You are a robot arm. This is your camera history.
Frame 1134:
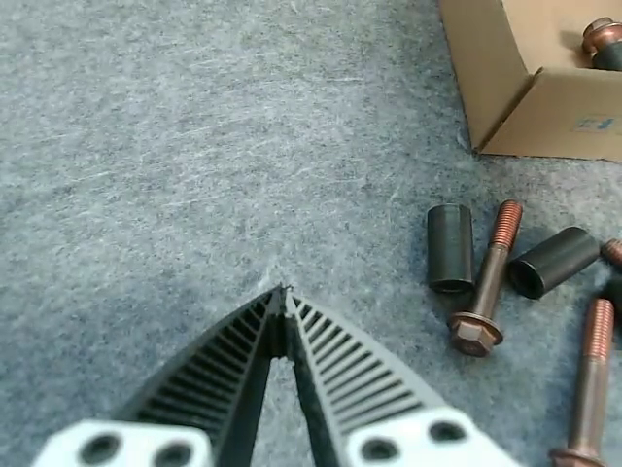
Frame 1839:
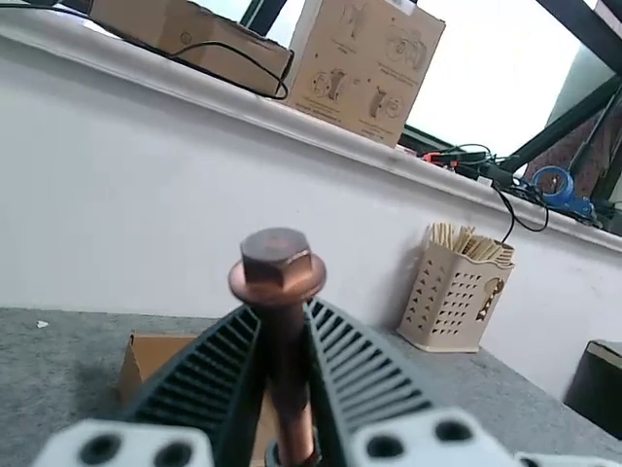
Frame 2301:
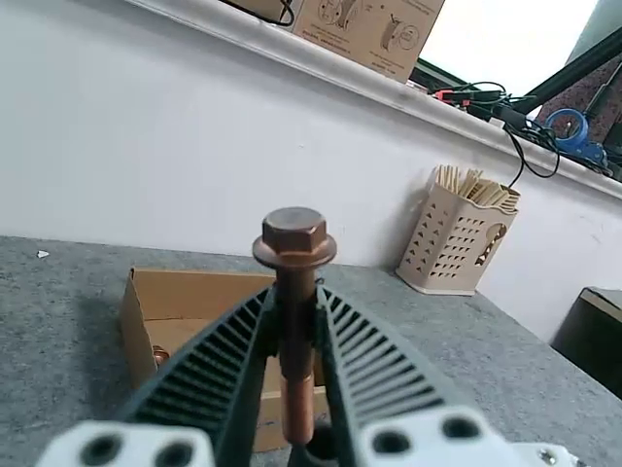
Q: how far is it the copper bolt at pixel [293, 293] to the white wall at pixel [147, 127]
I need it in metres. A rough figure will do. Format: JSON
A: {"estimate_m": 0.38}
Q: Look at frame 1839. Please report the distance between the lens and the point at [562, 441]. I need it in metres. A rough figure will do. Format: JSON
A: {"estimate_m": 0.53}
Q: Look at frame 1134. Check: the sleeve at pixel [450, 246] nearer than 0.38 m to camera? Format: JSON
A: {"estimate": true}
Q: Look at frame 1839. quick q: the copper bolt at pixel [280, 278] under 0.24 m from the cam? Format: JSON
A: {"estimate": true}
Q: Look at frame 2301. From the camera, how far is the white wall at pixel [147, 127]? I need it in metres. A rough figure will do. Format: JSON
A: {"estimate_m": 0.44}
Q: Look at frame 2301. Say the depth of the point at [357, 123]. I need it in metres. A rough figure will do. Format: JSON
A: {"estimate_m": 0.57}
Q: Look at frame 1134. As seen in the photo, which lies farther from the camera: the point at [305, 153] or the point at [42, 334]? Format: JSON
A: {"estimate": "point at [305, 153]"}
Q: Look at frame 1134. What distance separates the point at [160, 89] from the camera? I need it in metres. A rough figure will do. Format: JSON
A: {"estimate_m": 0.21}
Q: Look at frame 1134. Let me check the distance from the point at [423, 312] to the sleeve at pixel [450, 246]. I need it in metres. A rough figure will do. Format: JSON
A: {"estimate_m": 0.03}
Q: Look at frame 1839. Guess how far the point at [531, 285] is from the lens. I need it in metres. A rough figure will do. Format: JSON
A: {"estimate_m": 0.80}
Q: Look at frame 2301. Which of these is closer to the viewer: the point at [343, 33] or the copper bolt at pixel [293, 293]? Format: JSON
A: {"estimate": "copper bolt at pixel [293, 293]"}
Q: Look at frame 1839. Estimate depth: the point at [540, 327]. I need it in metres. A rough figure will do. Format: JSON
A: {"estimate_m": 0.86}
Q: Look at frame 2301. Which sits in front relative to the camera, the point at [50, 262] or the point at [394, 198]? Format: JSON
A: {"estimate": "point at [50, 262]"}
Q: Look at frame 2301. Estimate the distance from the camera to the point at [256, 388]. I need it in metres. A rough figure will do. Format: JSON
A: {"estimate_m": 0.11}
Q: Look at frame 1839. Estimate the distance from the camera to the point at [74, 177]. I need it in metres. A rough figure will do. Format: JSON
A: {"estimate_m": 0.42}
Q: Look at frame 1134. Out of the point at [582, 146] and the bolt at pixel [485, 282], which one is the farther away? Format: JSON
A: {"estimate": "point at [582, 146]"}
